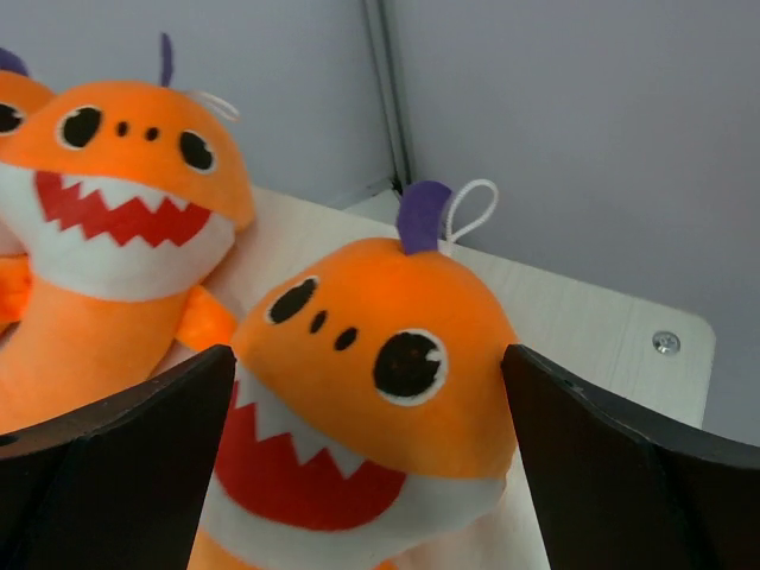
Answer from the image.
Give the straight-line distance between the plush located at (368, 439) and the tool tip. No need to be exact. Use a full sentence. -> Measured from the fingertips, the plush located at (368, 439) is 3 centimetres away.
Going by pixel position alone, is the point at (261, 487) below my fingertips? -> Yes.
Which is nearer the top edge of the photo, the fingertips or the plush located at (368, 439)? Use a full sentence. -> The fingertips are closer to the top edge than the plush located at (368, 439).
